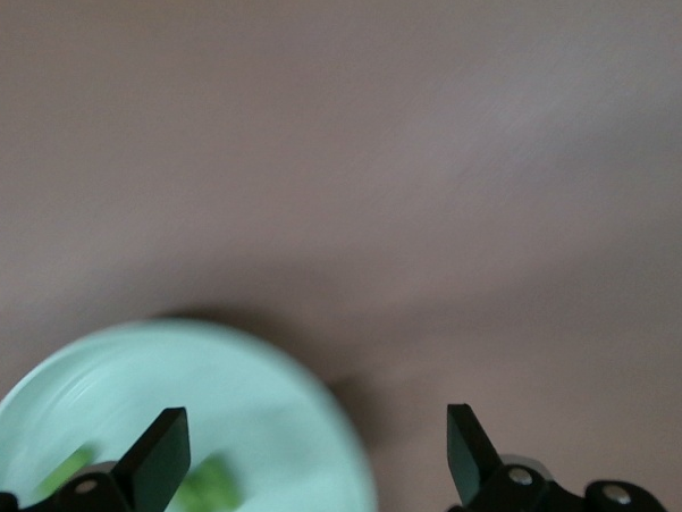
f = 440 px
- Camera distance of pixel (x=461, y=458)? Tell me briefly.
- From the lens, pixel (x=461, y=458) is about 13.0 centimeters away.
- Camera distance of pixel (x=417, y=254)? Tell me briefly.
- From the lens, pixel (x=417, y=254) is about 21.9 centimeters away.
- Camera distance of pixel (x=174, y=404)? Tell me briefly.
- From the lens, pixel (x=174, y=404) is about 22.5 centimeters away.
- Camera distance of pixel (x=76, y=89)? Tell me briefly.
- From the lens, pixel (x=76, y=89) is about 20.9 centimeters away.
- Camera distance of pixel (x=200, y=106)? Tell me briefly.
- From the lens, pixel (x=200, y=106) is about 21.0 centimeters away.
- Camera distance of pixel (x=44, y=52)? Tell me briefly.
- From the lens, pixel (x=44, y=52) is about 20.7 centimeters away.
